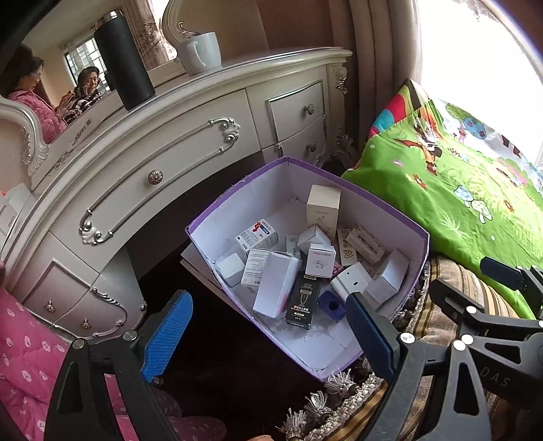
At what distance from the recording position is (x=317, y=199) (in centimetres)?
32.6

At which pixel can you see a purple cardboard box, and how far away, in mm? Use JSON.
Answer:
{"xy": [419, 251], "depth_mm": 245}

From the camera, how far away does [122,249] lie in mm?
529

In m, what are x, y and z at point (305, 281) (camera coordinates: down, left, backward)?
(0.073, -0.058, -0.312)

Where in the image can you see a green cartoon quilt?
(451, 190)

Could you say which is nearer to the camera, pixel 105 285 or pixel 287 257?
pixel 287 257

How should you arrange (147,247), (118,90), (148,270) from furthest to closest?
(148,270) > (147,247) > (118,90)

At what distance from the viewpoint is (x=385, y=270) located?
265 millimetres

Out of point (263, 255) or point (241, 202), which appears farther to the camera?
point (241, 202)

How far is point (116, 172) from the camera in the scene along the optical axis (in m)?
0.27

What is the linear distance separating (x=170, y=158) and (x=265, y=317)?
0.32 meters

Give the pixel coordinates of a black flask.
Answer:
[124, 61]

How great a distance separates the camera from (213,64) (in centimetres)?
31.0

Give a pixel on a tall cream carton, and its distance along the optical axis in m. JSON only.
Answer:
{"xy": [323, 205], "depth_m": 0.317}

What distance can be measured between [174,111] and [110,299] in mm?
402

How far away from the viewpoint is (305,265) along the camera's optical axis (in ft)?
1.09

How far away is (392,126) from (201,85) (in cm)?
38.1

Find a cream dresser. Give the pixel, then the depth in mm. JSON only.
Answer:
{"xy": [163, 159], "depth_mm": 321}

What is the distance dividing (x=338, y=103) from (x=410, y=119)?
232mm

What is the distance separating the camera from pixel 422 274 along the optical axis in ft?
0.72

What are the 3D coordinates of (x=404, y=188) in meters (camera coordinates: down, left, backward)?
(-0.071, -0.210, -0.267)

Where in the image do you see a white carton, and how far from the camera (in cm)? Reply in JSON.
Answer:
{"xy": [277, 288], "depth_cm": 27.6}

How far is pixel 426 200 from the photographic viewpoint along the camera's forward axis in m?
0.26
